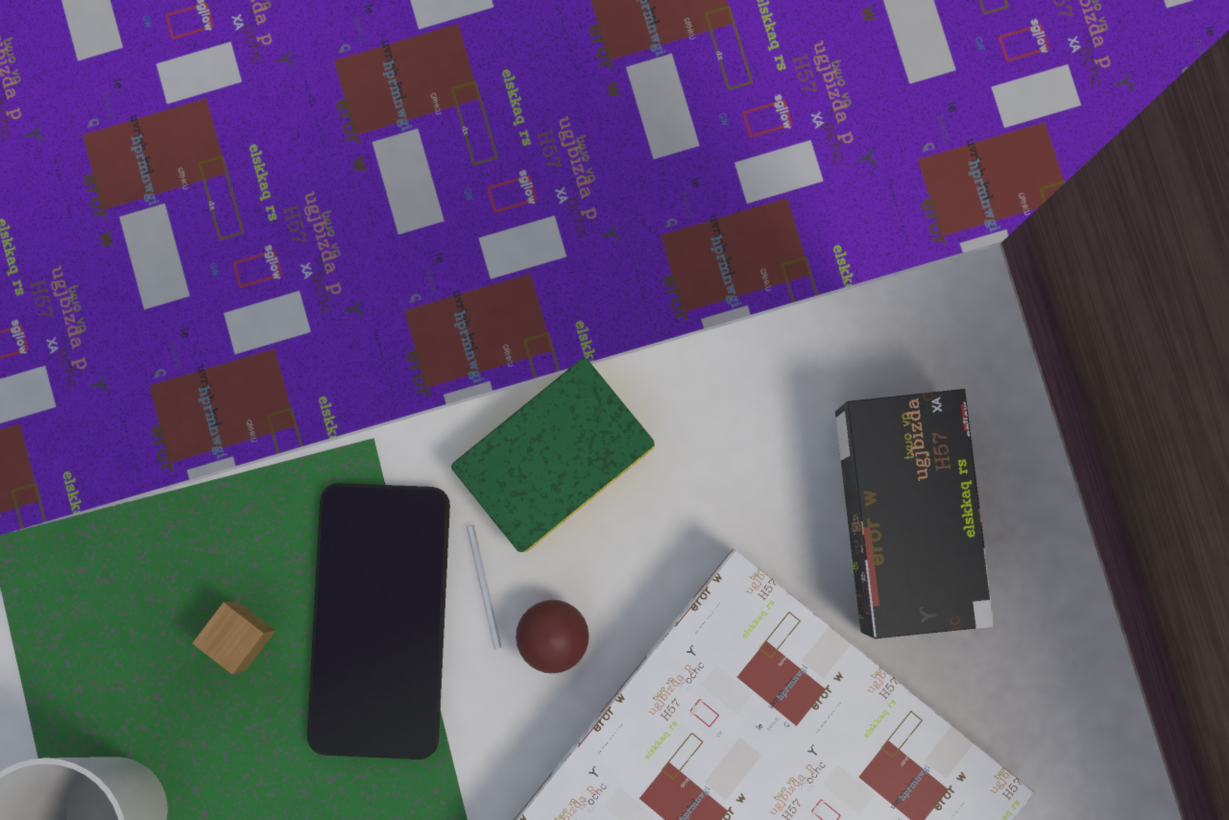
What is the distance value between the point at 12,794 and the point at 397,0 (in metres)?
1.079

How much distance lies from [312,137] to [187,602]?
2.841ft

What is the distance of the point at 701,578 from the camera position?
0.982 meters

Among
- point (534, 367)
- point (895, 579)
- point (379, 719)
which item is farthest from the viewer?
point (534, 367)

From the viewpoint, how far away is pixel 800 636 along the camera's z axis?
0.926 metres

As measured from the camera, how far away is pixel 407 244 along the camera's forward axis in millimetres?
1739

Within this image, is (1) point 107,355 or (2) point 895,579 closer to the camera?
(2) point 895,579

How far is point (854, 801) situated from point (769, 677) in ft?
0.271

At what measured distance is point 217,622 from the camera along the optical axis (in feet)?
3.146

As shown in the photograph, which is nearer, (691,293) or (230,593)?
(230,593)

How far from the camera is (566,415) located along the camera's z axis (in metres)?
0.964

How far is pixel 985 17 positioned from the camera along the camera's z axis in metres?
1.737

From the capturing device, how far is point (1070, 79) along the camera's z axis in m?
1.728

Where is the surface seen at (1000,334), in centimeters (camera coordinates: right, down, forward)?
(23.2, -4.5, 98.7)

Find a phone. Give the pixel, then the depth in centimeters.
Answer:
[378,621], 97.7 centimeters

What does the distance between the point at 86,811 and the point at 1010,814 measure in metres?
0.538

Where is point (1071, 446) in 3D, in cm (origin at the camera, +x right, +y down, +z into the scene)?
(29.3, 2.3, 105.4)

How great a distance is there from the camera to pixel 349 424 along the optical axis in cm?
172.6
